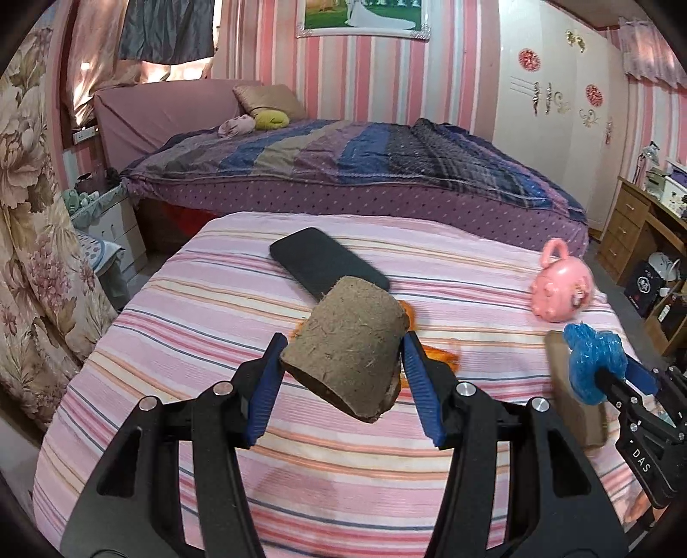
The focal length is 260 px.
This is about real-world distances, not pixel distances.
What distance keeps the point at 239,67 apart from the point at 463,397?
293.2cm

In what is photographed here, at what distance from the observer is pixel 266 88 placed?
2030 millimetres

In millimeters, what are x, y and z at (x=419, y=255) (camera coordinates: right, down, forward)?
(101, -23, 341)

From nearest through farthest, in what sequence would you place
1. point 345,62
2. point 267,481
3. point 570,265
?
1. point 267,481
2. point 570,265
3. point 345,62

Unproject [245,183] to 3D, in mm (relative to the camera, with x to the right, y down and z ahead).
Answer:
(-340, -312, 844)

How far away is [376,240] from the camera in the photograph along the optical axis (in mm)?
362

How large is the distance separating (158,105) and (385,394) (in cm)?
187.3

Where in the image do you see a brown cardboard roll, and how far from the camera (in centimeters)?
[352, 331], 10.7 centimeters

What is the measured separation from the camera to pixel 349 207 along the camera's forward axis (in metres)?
0.825

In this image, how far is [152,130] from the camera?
1097 mm

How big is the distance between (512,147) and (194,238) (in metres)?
2.274

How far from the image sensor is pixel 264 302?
0.909 feet

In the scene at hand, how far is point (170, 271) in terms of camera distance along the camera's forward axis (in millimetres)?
312

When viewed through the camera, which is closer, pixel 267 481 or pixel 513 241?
pixel 267 481

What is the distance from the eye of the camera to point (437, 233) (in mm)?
376

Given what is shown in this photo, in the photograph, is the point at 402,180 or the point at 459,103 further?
the point at 459,103

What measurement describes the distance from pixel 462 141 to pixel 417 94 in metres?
1.142

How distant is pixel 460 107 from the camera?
2058 mm

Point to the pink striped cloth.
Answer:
[206,326]
